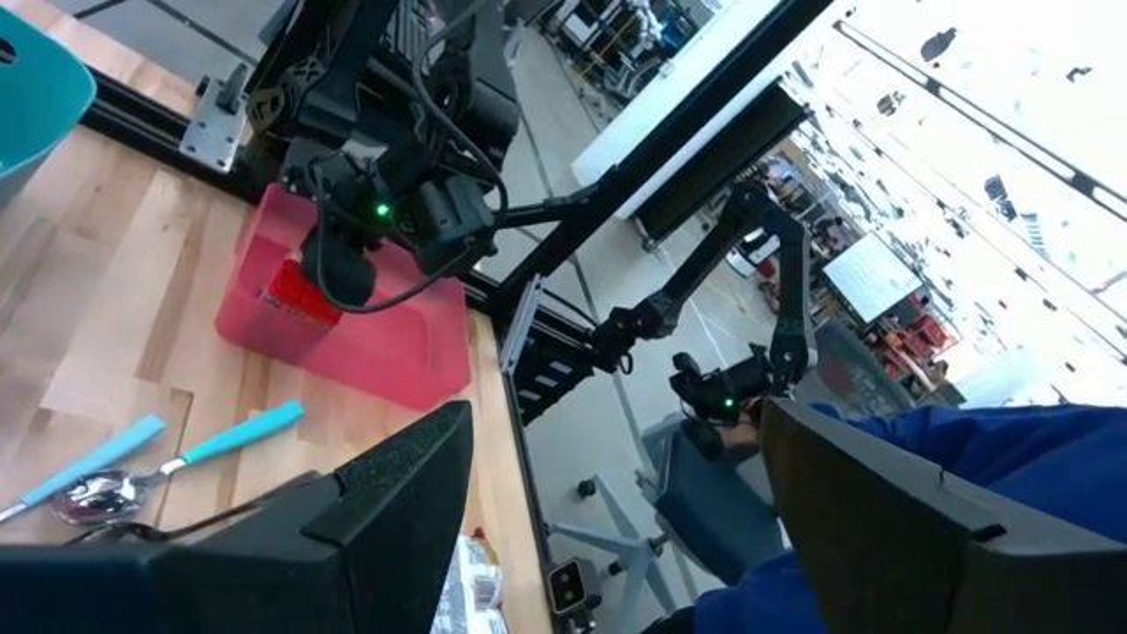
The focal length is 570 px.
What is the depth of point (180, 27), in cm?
228.4
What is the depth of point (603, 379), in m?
2.999
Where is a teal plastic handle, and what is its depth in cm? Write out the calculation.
Pixel: (272, 421)
Endpoints: (185, 458), (301, 409)
Size in the image = √((301 - 185)² + (458 - 409)²) = 126 px
Physical size ≈ 9.9 cm
Depth = focal length · physical size / size in the image = 570 · 9.9 / 126 = 44.8 cm
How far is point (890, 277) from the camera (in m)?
4.554
